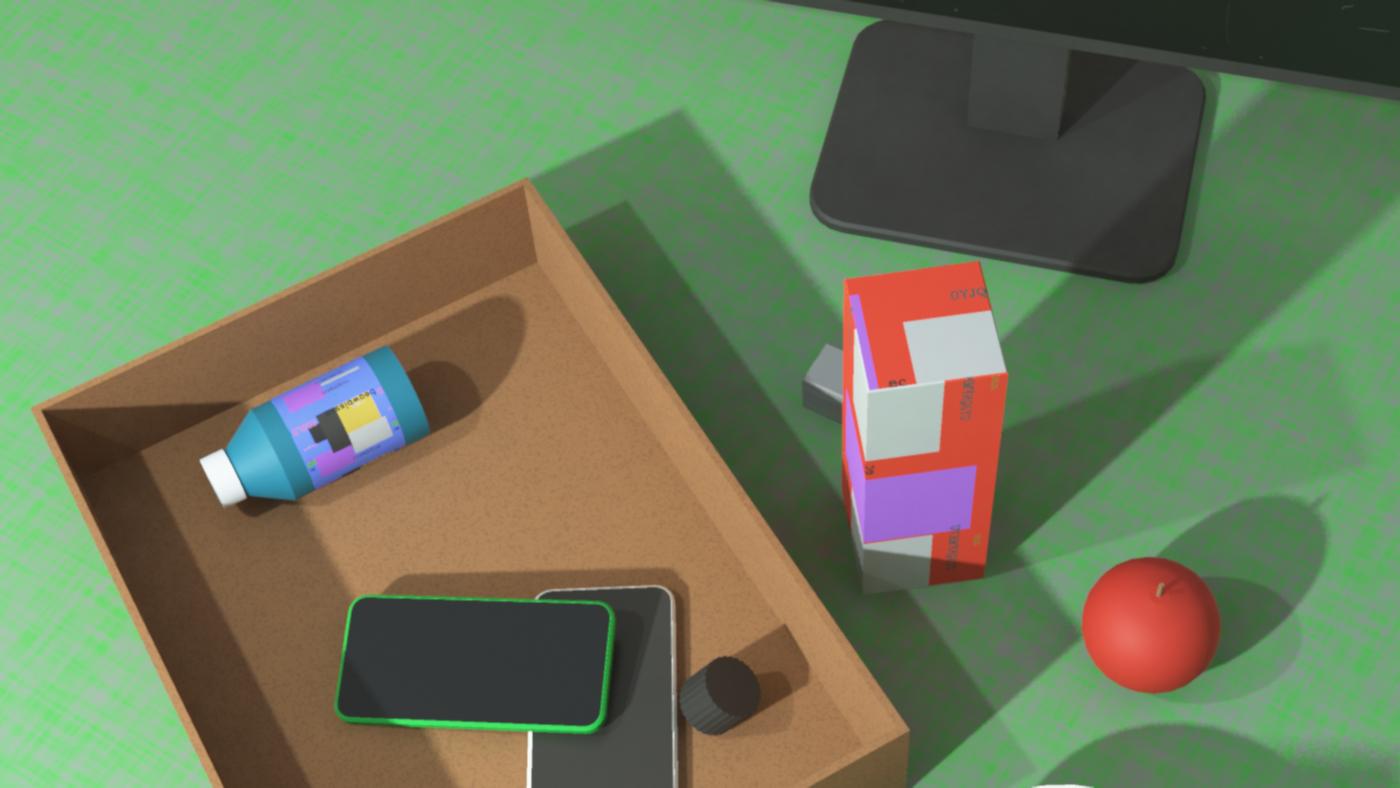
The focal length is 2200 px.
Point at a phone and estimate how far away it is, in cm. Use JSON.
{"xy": [476, 663], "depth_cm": 113.7}
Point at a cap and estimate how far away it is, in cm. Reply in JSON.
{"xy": [720, 695], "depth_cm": 110.3}
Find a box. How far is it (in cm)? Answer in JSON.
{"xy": [920, 424], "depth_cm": 104.0}
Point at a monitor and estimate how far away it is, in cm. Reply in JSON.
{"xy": [1053, 133], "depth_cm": 132.3}
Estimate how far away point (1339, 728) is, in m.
1.12
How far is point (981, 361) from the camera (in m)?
1.02
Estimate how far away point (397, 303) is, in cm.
126.5
